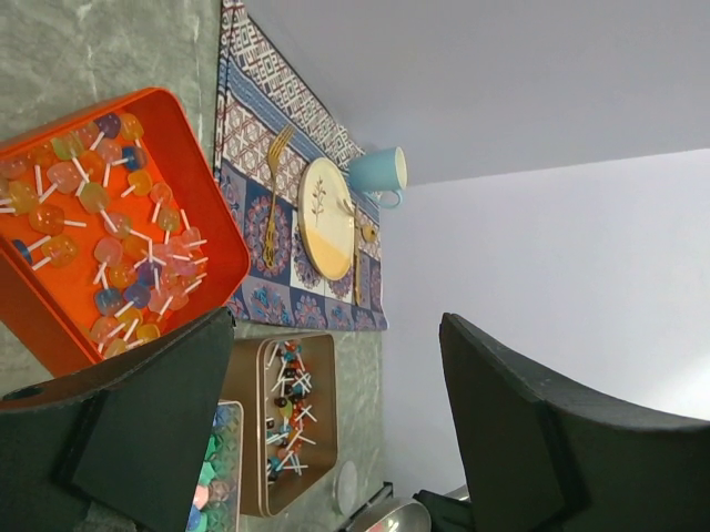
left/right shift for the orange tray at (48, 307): 17 centimetres to the left.
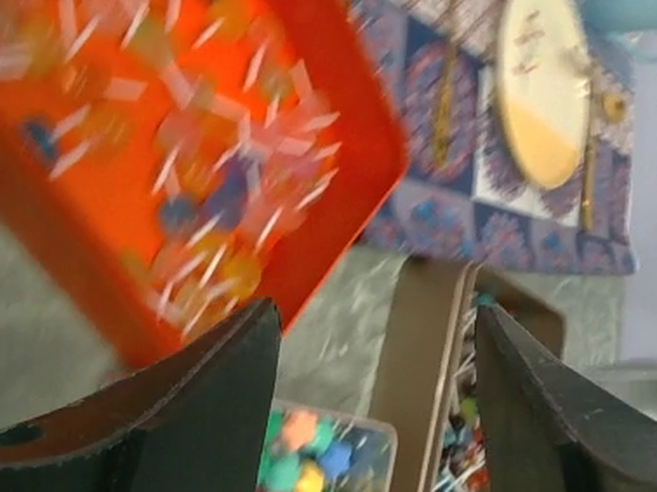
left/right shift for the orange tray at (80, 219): 11 centimetres to the left.
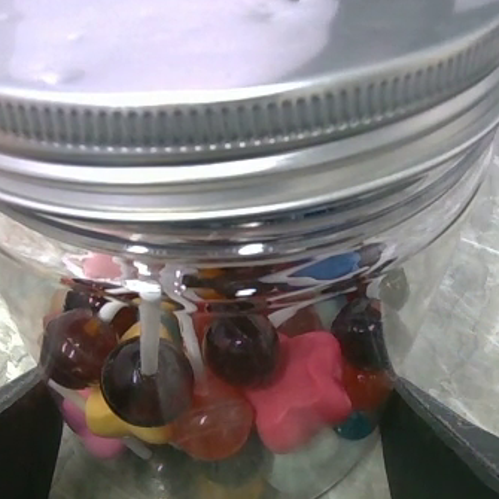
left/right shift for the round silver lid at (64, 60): 1 centimetre to the left.
